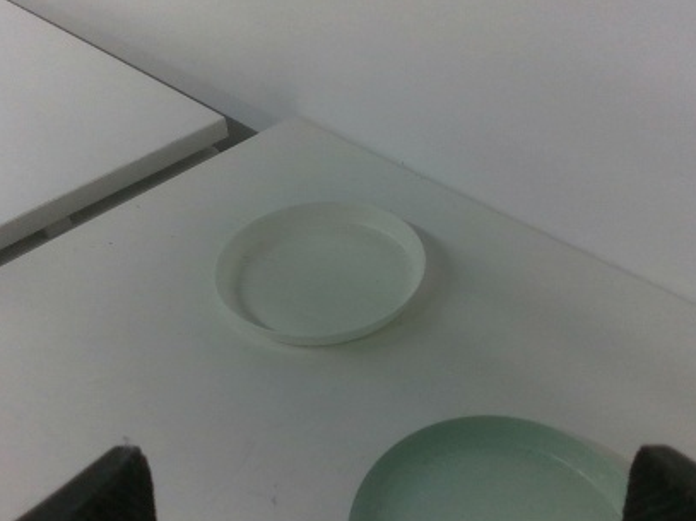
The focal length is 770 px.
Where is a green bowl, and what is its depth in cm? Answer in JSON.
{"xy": [503, 506], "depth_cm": 50.4}
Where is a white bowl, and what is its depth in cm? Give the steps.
Pixel: (320, 272)
Edges: (216, 281), (426, 267)
Span in the image = √((426 − 216)² + (281 − 267)²) = 210 px
Actual span ≈ 18.3 cm
Depth = focal length × actual span ÷ span in the image = 770 × 18.3 ÷ 210 = 67.1 cm
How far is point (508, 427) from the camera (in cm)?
54.1
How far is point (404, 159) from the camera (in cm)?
80.4
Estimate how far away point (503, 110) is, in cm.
67.5
